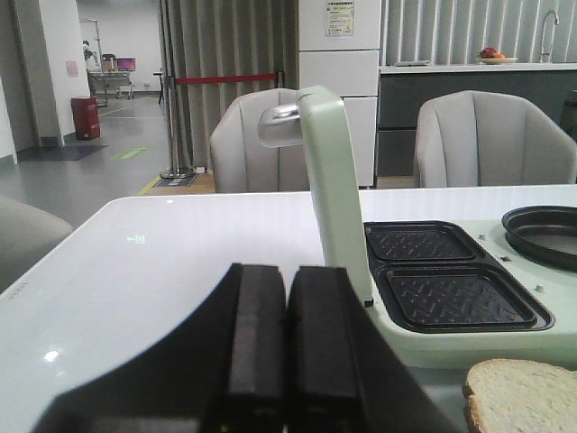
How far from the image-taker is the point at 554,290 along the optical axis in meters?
0.425

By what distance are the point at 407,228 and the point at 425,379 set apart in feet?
0.751

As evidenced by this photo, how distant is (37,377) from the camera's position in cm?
40.9

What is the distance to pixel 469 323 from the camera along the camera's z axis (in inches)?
14.96

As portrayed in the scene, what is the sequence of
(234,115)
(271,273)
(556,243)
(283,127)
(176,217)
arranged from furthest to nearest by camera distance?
(234,115) > (176,217) > (556,243) > (283,127) > (271,273)

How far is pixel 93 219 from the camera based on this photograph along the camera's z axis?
81.0cm

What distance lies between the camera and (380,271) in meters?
0.471

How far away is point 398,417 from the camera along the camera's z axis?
0.066m

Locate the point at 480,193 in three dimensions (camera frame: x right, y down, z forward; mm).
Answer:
(383, -9, 898)

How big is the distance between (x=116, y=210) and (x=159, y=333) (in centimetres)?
43.9

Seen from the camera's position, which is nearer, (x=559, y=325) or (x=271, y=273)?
(x=271, y=273)

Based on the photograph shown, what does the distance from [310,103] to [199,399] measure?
0.292m

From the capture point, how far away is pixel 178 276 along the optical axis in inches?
23.39

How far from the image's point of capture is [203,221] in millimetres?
789

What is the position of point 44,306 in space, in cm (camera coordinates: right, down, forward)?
(-28.9, 12.8, 53.0)

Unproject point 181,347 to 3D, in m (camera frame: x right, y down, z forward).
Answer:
(-0.019, 0.026, 0.078)

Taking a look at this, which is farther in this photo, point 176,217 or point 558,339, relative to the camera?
point 176,217

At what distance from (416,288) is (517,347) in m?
0.104

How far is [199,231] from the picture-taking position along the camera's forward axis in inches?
29.29

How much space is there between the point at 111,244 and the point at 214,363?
68.4 cm

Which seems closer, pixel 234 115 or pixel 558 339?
pixel 558 339

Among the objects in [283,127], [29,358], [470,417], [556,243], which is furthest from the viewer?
[556,243]
